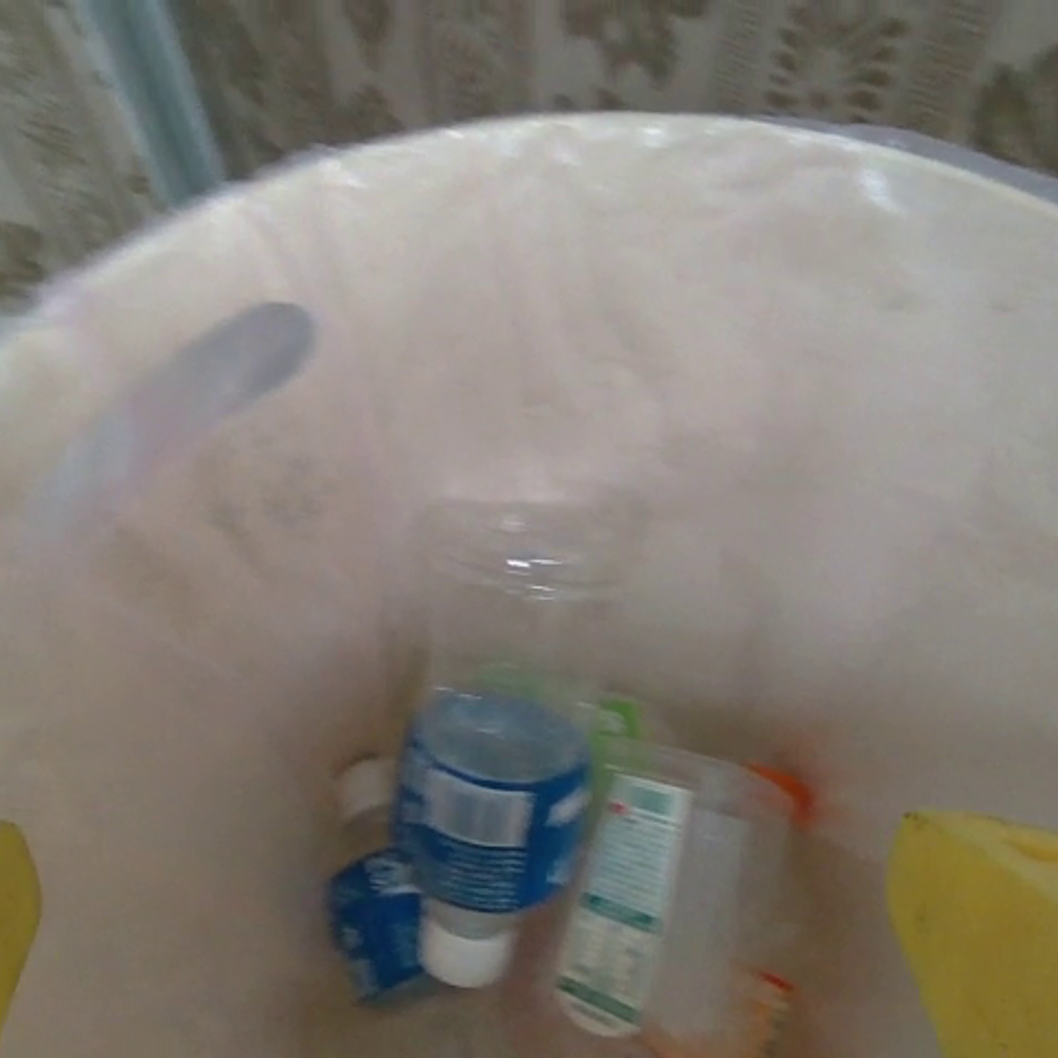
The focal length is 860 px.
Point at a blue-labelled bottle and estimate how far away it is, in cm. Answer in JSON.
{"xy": [494, 765], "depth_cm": 26.1}
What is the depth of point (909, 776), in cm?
26.2
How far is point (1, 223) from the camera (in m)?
0.59
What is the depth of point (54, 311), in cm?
16.5
